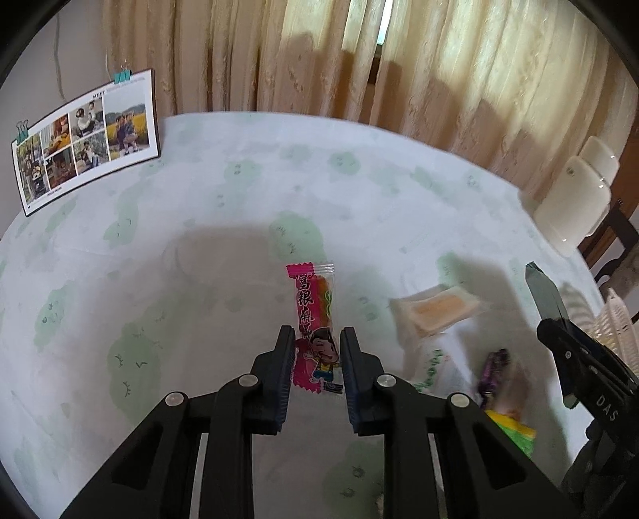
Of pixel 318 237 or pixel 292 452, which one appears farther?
pixel 318 237

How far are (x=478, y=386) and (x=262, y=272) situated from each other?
0.186m

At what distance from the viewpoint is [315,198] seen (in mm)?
249

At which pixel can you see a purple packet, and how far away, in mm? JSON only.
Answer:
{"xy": [495, 369], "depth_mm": 144}

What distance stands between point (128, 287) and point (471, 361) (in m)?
0.281

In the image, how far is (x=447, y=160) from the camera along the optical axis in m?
0.351

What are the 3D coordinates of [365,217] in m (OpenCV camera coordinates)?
(0.048, -0.054, 0.242)

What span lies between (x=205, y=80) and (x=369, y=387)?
930mm

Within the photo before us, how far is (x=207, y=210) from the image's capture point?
0.217m

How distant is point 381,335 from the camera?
0.165 m

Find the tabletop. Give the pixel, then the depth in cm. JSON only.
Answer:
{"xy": [200, 240], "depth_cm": 19.4}

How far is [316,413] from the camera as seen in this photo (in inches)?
5.01

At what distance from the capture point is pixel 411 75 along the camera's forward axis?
510 mm

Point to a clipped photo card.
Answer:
(86,139)

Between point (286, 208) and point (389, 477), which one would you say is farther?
point (286, 208)

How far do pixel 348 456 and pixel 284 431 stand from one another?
41mm

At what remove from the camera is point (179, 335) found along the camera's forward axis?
14.2 cm

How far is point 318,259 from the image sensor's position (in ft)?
0.654

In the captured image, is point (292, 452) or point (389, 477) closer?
point (389, 477)

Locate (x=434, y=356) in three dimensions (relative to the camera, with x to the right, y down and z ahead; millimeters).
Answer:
(74, 54, 137)

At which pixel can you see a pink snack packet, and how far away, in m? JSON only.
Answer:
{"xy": [314, 304], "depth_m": 0.123}
